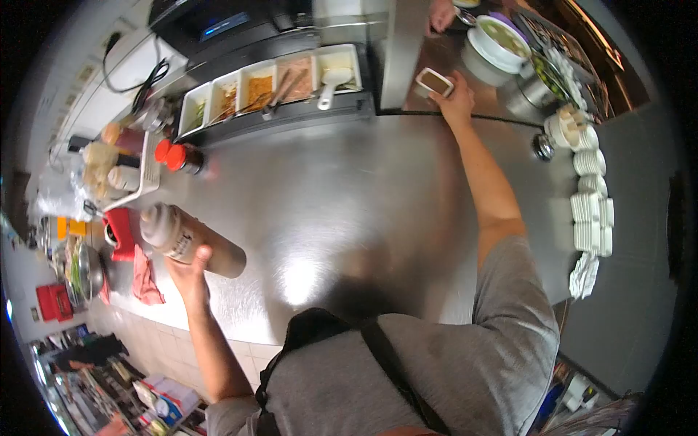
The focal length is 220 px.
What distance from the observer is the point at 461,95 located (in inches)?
13.78

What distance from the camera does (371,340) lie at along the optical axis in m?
0.262

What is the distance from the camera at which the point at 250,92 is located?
0.434m

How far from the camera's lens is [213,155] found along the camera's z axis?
0.475 metres

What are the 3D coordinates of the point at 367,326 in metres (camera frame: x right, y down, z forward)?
(0.037, 0.144, 0.300)

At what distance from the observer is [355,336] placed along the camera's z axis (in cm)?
28.5

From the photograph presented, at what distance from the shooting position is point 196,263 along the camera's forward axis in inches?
10.05

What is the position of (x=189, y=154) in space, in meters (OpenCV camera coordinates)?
(-0.409, -0.194, 0.474)

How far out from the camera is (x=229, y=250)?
347 mm

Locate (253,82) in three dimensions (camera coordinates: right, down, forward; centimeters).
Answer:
(-21.5, -35.0, 42.8)

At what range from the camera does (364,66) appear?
0.376 metres

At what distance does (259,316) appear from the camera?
0.472 m
